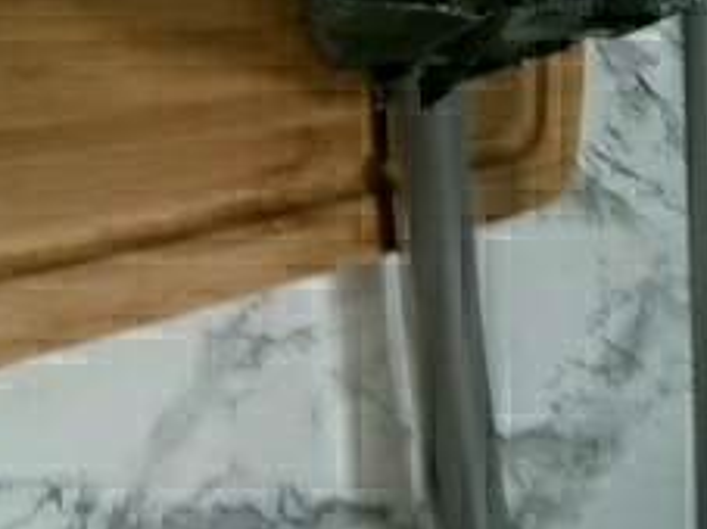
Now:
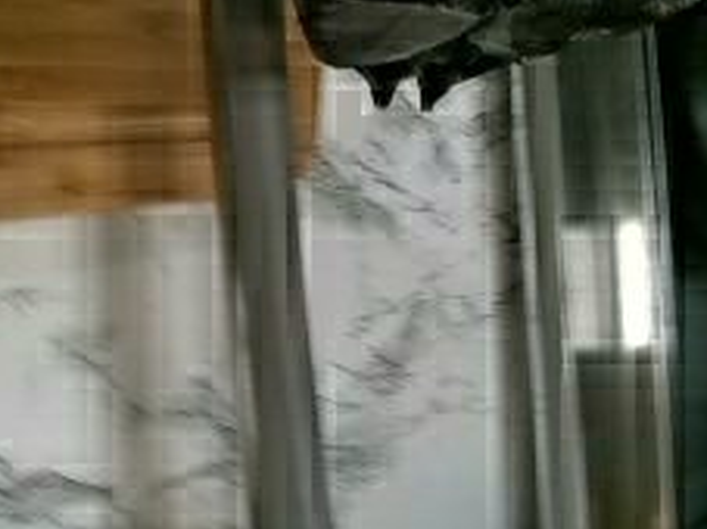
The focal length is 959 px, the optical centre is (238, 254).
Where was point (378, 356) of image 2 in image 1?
[612, 347]
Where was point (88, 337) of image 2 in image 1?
[361, 366]
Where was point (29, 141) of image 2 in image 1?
[327, 195]
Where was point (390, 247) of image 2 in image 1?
[625, 236]
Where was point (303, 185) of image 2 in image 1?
[544, 182]
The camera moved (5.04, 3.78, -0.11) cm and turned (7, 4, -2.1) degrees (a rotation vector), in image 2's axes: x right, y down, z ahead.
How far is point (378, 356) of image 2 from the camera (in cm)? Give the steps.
In image 1: (612, 347)
Lens distortion: small
With the camera's turn undone = (612, 347) rotated by (-7, -4, 2.1) degrees = (538, 476)
Parallax in x = 538 - 378 = 160 px
Pixels from centre = 538 - 238 = 300 px
Depth = (focal length × move right - pixels from centre × move ahead) / parallax = (959 × 5.04 - 300 × (-0.11)) / 160 = (4833.36 - (-33)) / 160 = 4866.36 / 160 = 30.4 cm
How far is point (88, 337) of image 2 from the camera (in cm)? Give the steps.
In image 1: (361, 366)
Lens distortion: small
With the camera's turn undone = (361, 366) rotated by (-7, -4, 2.1) degrees = (289, 489)
Parallax in x = 289 - 88 = 201 px
Pixels from centre = 289 - 238 = 51 px
Depth = (focal length × move right - pixels from centre × move ahead) / parallax = (959 × 5.04 - 51 × (-0.11)) / 201 = (4833.36 - (-5.61)) / 201 = 4838.97 / 201 = 24.1 cm
